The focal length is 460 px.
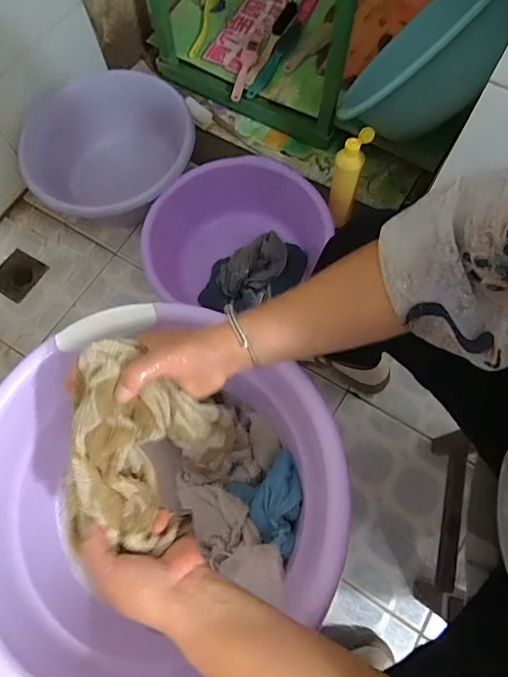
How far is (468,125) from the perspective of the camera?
574 mm

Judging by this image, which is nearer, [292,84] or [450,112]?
[450,112]

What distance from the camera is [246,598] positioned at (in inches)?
13.57

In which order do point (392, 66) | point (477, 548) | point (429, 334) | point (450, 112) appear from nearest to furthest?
point (429, 334) < point (477, 548) < point (450, 112) < point (392, 66)

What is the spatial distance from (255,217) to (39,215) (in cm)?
52.4

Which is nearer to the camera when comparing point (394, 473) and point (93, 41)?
point (394, 473)

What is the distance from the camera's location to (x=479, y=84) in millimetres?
846

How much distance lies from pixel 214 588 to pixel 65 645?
22.0 cm

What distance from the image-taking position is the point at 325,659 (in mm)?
317

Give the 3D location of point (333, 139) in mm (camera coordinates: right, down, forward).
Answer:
(180, -458, 1051)

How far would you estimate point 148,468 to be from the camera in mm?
407

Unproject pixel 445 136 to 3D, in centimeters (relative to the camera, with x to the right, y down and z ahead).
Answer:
(39.8, -42.3, 96.2)

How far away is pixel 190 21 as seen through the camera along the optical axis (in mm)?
1157

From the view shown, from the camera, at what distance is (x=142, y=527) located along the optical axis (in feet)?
1.22

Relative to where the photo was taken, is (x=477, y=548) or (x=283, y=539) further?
(x=477, y=548)

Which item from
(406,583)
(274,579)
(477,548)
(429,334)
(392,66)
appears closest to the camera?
(429,334)

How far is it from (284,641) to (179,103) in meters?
0.97

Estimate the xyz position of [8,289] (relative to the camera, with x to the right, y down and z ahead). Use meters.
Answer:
(-0.551, -0.110, 1.004)

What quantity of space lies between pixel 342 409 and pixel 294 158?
59.2 centimetres

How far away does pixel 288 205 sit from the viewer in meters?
0.92

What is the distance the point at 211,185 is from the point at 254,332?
593 mm

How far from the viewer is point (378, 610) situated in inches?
30.43

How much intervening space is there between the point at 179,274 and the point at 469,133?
612mm
